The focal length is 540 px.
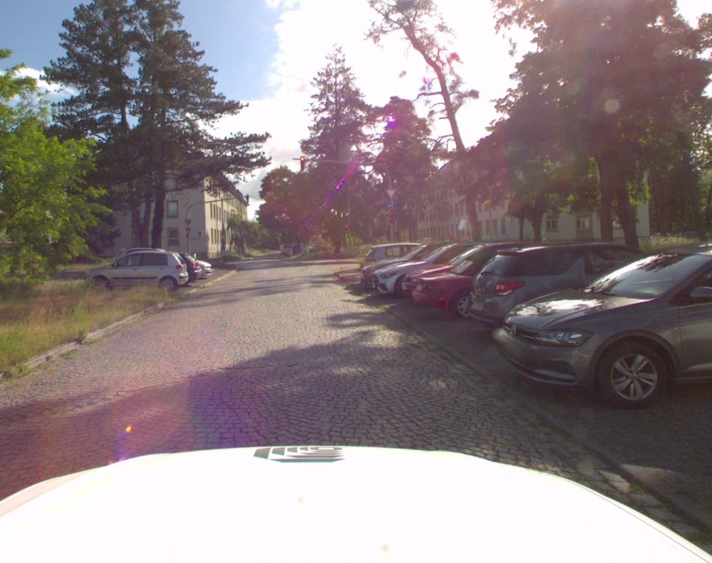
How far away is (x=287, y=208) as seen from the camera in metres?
74.2

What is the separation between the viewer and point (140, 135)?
114 feet

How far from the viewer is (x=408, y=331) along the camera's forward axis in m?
9.80

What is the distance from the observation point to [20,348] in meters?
7.38

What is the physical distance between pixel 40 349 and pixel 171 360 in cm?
250

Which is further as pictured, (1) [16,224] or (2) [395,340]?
(1) [16,224]

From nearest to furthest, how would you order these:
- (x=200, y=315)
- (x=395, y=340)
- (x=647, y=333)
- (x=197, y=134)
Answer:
(x=647, y=333) < (x=395, y=340) < (x=200, y=315) < (x=197, y=134)

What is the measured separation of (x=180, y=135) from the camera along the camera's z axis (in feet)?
121

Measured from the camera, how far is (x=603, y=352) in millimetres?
5448

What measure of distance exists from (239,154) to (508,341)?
33442 mm

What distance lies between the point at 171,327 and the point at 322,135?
53685 millimetres

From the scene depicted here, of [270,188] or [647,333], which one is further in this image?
[270,188]

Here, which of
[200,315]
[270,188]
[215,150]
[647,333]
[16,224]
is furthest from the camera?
[270,188]

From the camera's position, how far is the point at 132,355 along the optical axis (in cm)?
773

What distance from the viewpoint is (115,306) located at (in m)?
13.0

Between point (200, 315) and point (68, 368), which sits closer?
point (68, 368)

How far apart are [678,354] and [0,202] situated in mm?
18846

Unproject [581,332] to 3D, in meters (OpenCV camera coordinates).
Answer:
(2.01, 0.44, 5.30)

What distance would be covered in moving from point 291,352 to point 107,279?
13576 mm

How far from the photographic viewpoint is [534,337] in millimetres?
5789

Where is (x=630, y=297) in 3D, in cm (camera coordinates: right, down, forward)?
(249, 12, 539)

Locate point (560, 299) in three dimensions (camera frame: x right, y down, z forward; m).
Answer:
(2.10, 0.17, 6.05)

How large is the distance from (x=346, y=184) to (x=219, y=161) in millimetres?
25146
